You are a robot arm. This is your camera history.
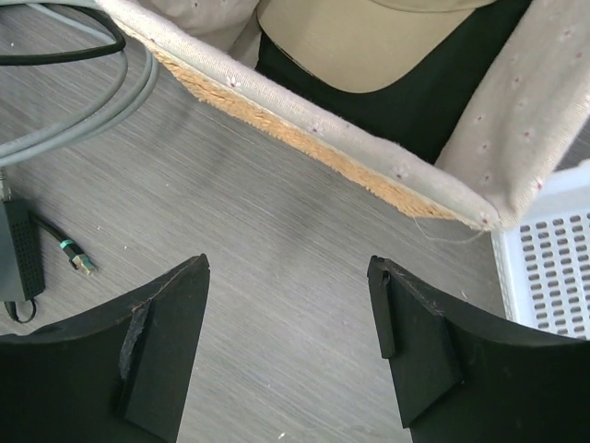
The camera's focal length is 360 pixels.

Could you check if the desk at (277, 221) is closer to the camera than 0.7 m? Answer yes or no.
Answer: yes
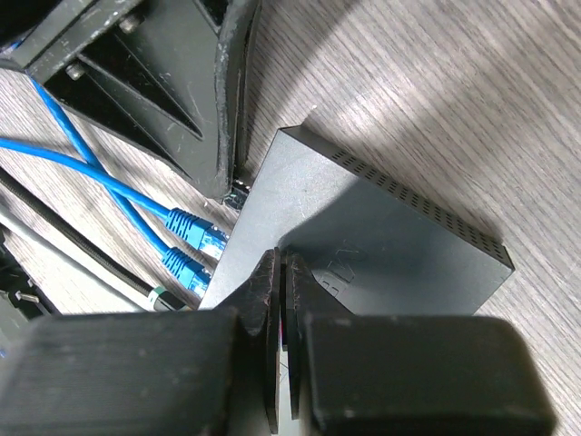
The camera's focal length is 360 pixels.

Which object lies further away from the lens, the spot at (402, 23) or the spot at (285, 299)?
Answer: Farther: the spot at (402, 23)
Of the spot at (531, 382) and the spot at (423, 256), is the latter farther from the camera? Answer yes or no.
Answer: yes
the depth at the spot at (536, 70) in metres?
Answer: 0.123 m, roughly.
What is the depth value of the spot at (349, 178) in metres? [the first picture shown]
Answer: Depth: 0.353 m.
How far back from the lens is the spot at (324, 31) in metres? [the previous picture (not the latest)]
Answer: Close to 0.311 m.
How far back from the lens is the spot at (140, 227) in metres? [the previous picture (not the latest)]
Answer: 0.369 m.
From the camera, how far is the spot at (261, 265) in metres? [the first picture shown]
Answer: About 0.363 m from the camera.
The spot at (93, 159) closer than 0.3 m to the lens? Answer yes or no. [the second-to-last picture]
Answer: no
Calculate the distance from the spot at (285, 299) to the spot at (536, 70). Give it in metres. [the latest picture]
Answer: About 0.117 m apart.
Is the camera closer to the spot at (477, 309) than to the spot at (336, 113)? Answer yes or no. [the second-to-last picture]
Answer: yes
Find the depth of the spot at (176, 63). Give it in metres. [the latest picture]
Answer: The camera is 0.110 m from the spot at (176, 63).
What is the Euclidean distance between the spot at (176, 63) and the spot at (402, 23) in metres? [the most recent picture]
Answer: Roughly 0.085 m in a straight line.
